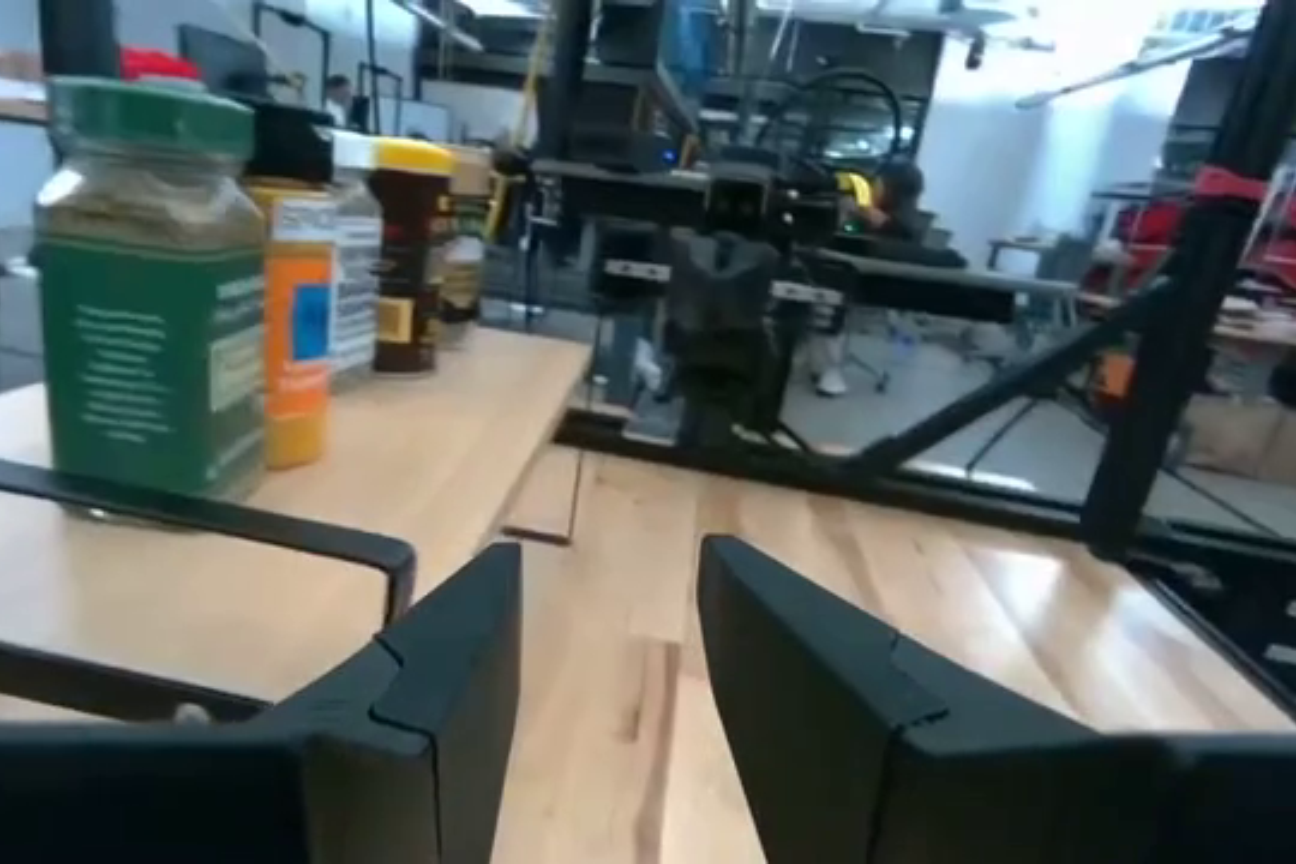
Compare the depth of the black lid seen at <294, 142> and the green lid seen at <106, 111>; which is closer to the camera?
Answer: green lid
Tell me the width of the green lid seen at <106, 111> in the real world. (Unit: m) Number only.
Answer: 0.014
